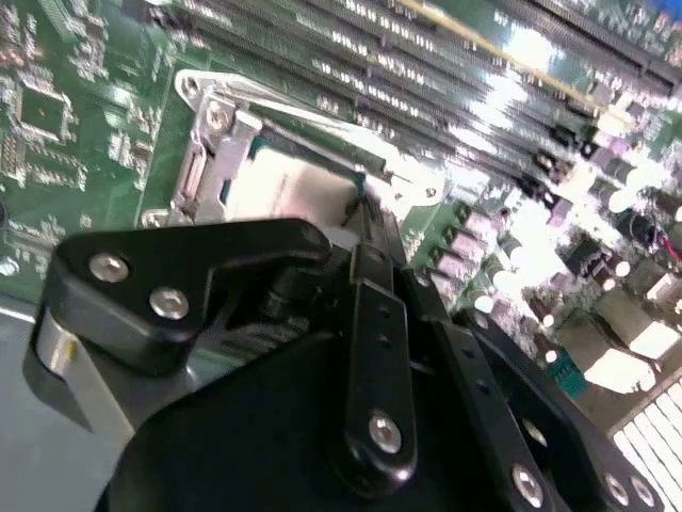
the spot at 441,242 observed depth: 18 centimeters
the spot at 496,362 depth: 11 centimeters
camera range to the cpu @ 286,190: 16 centimeters
